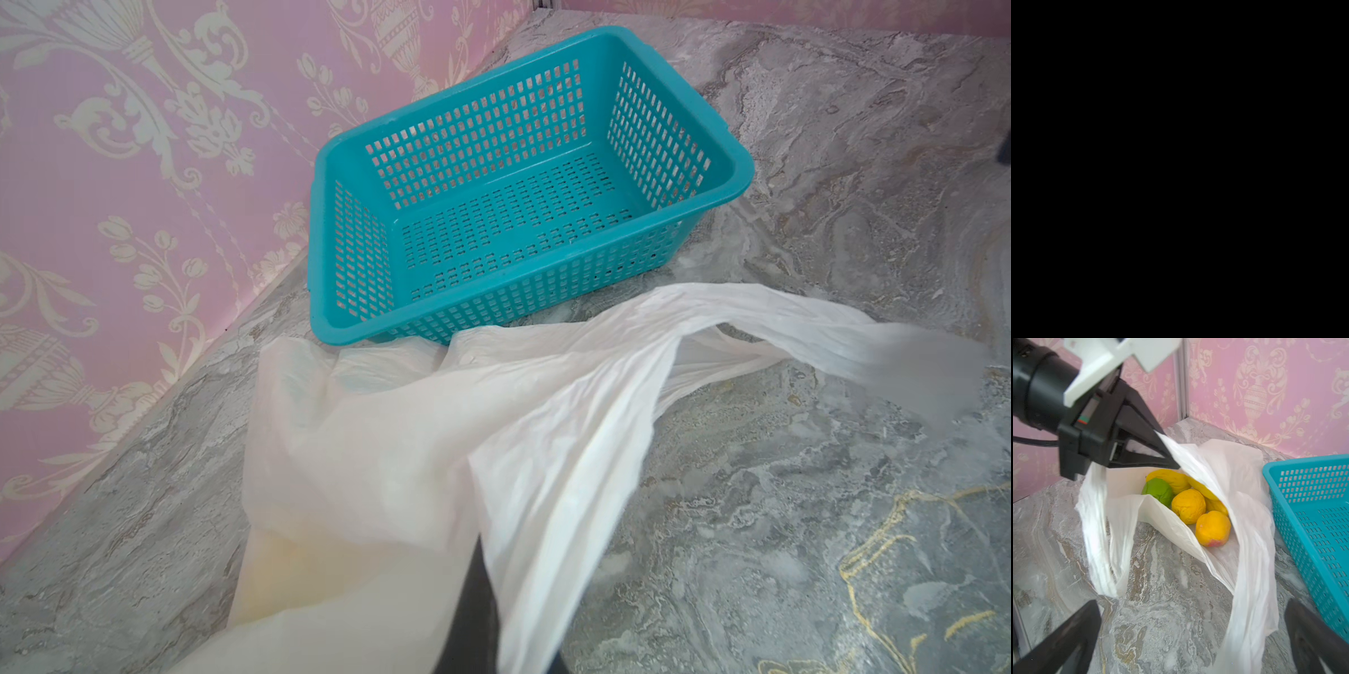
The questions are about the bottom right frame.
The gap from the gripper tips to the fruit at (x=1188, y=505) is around 29.4 centimetres.
